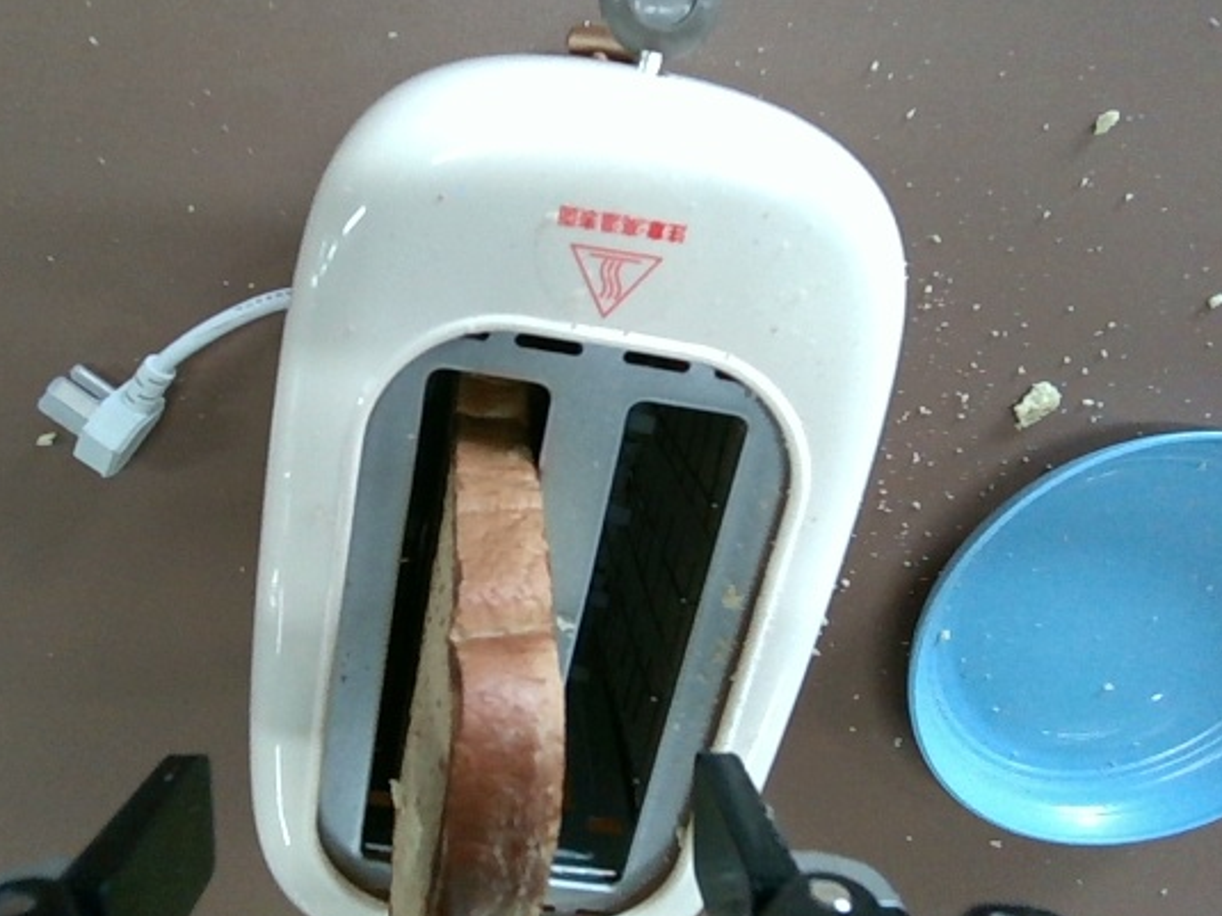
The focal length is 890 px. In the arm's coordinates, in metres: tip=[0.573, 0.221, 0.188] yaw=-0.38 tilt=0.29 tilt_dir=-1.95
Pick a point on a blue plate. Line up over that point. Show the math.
Blue plate: pixel (1074, 640)
Going straight down, the gripper lands at: (454, 778)
Error right in the picture: about 0.255 m
Error up in the picture: about -0.106 m (measured parallel to the ground, though from here the point appears above the landing spot)
Picture right, in the arm's axes = (cos(yaw), sin(yaw)) = (cos(-0.38), sin(-0.38)) = (0.929, -0.371)
Picture up, in the arm's axes = (-sin(yaw), cos(yaw)) = (0.371, 0.929)
Move = error right * picture right + error up * picture up = 0.255 * (0.929, -0.371) + (-0.106) * (0.371, 0.929) = (0.198, -0.193) m
New position = tip + move = (0.573, 0.221) + (0.198, -0.193) = (0.771, 0.028) m
Length of the move = sqrt(0.198^2 + (-0.193)^2) = 0.277 m
Lined up to begin with (within 0.02 m)? 0.277 >= 0.02, so no
